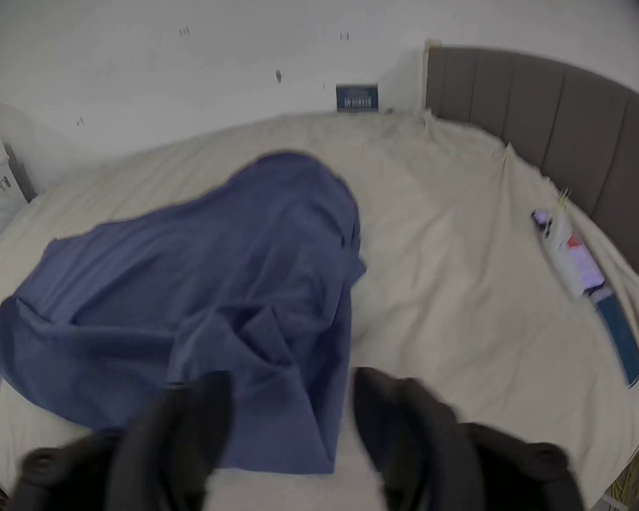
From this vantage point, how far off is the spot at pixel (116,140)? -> 81.5 cm.
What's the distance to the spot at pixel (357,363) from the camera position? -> 19.1 cm.
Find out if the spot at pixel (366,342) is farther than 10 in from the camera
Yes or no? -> No.
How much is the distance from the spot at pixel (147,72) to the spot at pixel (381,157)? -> 100.5 cm.
